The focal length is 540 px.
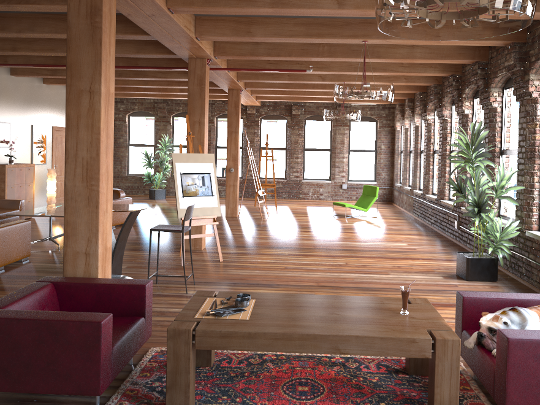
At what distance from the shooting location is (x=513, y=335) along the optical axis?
318cm

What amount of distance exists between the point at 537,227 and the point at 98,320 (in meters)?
5.74

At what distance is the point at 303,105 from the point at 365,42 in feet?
34.7

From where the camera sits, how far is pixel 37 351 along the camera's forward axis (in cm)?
334

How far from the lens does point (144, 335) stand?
418cm

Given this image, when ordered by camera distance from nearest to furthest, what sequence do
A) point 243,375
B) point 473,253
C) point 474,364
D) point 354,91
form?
point 474,364 → point 243,375 → point 354,91 → point 473,253

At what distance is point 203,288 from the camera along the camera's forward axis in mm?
6498

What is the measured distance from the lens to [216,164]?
716 inches

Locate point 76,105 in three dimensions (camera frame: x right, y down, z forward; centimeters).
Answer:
(-154, -77, 432)

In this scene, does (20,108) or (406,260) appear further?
(20,108)

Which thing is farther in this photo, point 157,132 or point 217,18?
point 157,132

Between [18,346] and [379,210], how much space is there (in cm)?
1299

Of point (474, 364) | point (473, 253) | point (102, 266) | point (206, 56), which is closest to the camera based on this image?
point (474, 364)

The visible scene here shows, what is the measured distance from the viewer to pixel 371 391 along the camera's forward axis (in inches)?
148

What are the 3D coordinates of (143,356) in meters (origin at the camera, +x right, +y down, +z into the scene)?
(-0.98, 1.19, 4.33)

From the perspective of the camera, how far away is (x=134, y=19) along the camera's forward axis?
608cm

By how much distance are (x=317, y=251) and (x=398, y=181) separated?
8977 mm

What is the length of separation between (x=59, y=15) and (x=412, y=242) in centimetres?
696

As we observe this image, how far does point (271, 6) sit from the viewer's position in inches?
219

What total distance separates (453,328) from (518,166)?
309cm

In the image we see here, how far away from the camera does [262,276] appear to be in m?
7.14

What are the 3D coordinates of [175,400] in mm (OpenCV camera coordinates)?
(-567, 1186, 3380)
